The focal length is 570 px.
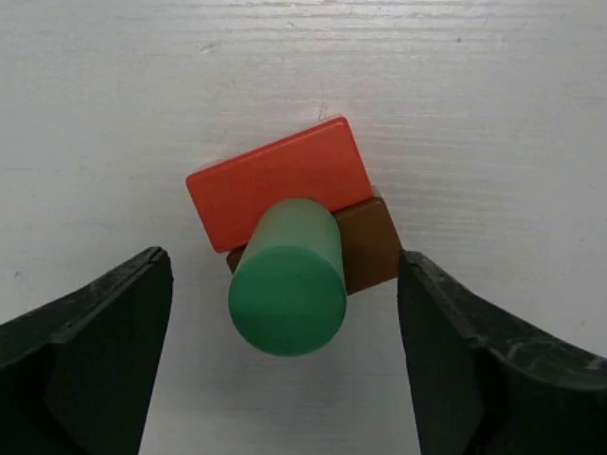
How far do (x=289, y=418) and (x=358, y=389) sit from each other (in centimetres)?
3.3

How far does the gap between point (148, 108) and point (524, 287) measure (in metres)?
0.17

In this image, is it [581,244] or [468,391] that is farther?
[581,244]

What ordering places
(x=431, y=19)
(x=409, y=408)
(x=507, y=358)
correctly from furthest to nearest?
(x=409, y=408) → (x=431, y=19) → (x=507, y=358)

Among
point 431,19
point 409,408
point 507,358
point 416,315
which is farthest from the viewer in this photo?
point 409,408

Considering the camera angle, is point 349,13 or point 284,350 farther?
point 349,13

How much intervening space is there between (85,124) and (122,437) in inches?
5.63

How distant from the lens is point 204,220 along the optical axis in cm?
19.7

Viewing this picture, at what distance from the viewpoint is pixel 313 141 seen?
7.45 inches

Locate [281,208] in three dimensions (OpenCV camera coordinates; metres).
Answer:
(-0.007, -0.006, 0.180)

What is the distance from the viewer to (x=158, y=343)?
0.456ft

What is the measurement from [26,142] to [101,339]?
15.2cm

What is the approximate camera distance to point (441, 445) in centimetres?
10.5

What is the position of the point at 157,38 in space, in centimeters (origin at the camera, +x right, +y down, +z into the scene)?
(-5.6, -7.2, 21.0)

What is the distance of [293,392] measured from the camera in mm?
244

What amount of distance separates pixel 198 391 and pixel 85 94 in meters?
0.13

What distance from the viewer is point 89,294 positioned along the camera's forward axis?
10.7cm

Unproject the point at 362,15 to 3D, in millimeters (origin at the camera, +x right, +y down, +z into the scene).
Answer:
(22, -79, 206)

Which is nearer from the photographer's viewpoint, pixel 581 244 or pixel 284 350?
pixel 284 350

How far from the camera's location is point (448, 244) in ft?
0.74

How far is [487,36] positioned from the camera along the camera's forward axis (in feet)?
0.68

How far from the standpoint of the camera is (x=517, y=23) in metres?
0.21

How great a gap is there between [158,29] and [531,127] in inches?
5.81
